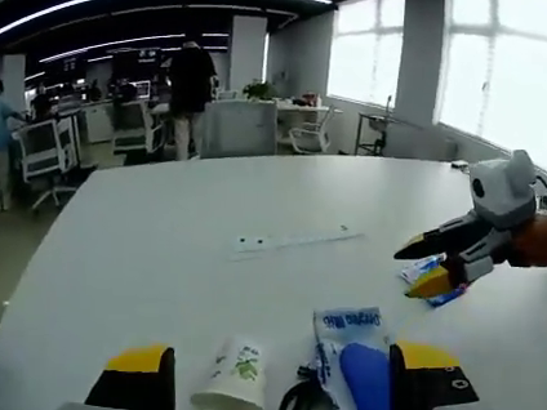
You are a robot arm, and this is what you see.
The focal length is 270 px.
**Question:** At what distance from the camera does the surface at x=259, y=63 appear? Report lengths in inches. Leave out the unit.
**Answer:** 211.7

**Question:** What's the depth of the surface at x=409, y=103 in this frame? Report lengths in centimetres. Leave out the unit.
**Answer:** 272.4

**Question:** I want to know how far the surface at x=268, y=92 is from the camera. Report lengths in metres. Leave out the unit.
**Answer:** 3.501

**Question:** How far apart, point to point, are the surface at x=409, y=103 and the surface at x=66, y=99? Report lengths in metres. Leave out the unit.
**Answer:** 3.979

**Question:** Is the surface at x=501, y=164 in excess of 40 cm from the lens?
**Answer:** No

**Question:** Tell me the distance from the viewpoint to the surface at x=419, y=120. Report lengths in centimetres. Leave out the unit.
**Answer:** 261.4

